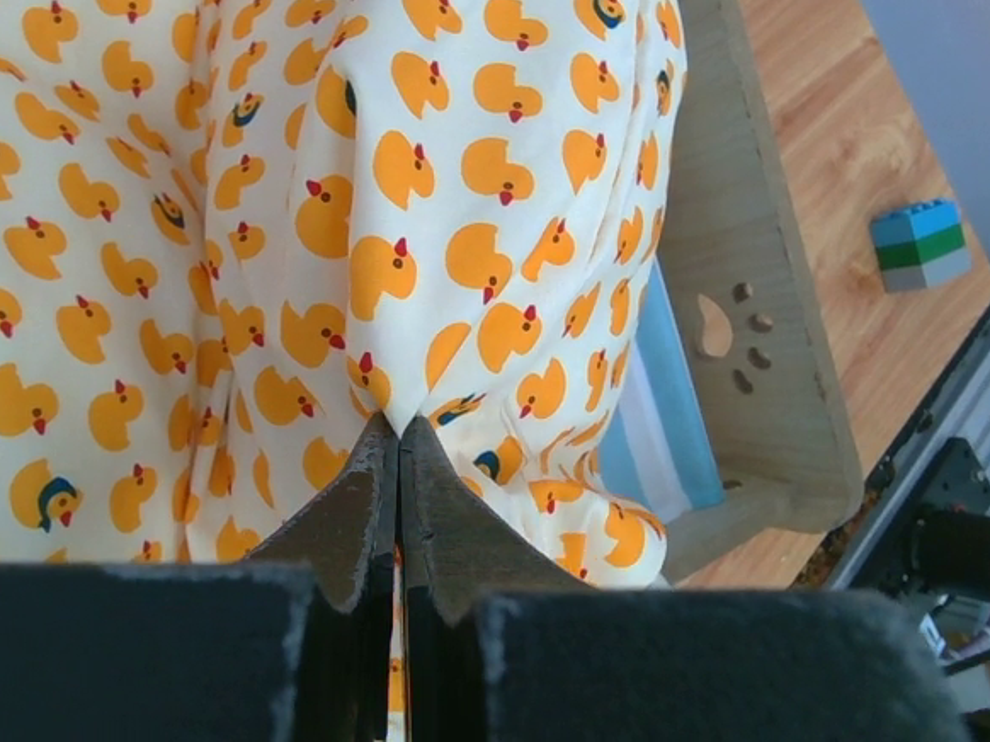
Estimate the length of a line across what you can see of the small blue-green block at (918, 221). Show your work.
True span ≈ 7.1 cm
Endpoints: (871, 233), (958, 211)
Span in pixels = √((958 - 871)² + (233 - 211)²) = 90 px
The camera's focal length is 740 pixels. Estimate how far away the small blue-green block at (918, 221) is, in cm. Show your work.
Depth = focal length · true span / span in pixels = 740 · 7.1 / 90 = 58.4 cm
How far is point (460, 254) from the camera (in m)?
0.146
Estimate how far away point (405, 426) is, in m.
0.131
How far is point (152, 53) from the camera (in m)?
0.237
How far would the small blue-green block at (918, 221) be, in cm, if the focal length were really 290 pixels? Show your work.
Depth = focal length · true span / span in pixels = 290 · 7.1 / 90 = 22.9 cm
